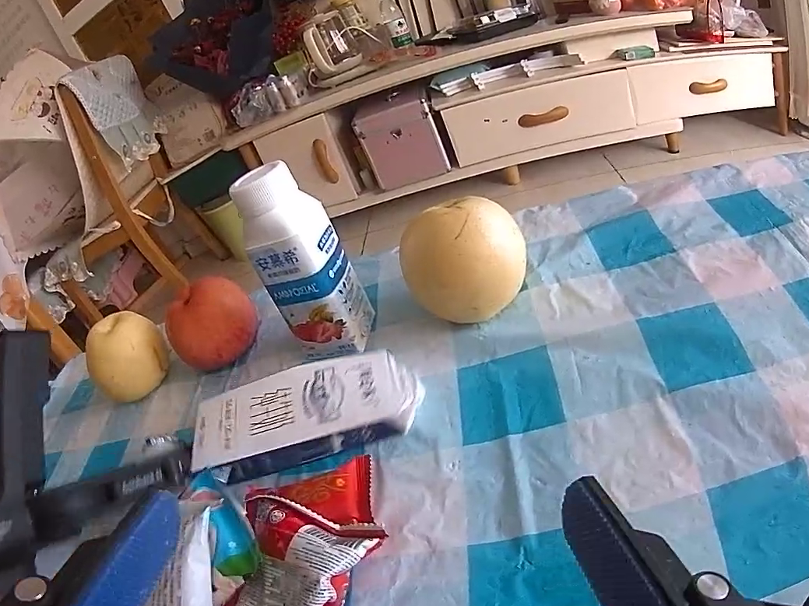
> In a y-up frame laid over the photo, is the y component of the offset vector from the crumpled red snack wrapper toward the red apple positive or negative?
positive
> If the wrist rolled 180 degrees so the camera is upside down, would the small pear located at column 126, row 355 show up to the right or left of the crumpled red snack wrapper?
right
> If this photo were mirrored left-to-right, would the large pear located at column 463, row 259 then appear to the left of the crumpled red snack wrapper?
yes
> If the camera moved only as far as the small pear located at column 126, row 355 is away, would it still fall short of the crumpled red snack wrapper?
no
> Suppose the planner flips the frame vertically. Which side, left or right, holds the red apple?
left
